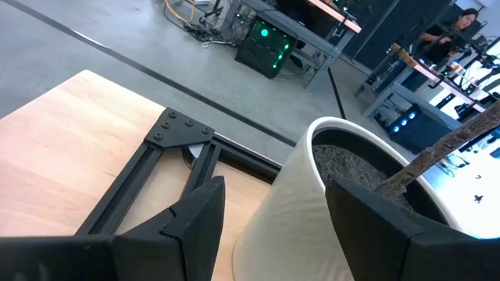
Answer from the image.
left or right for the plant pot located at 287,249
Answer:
It's right for the plant pot located at 287,249.
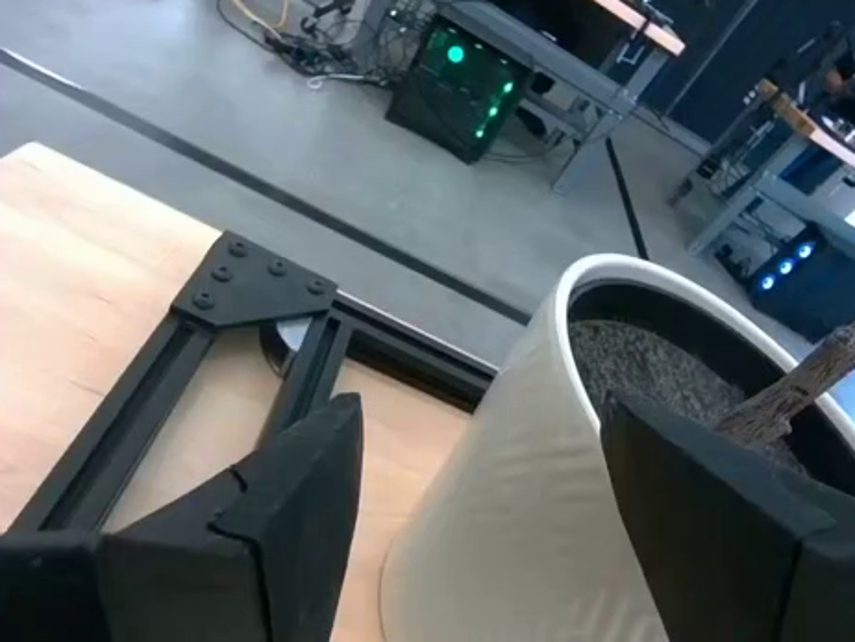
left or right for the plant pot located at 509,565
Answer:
It's right for the plant pot located at 509,565.
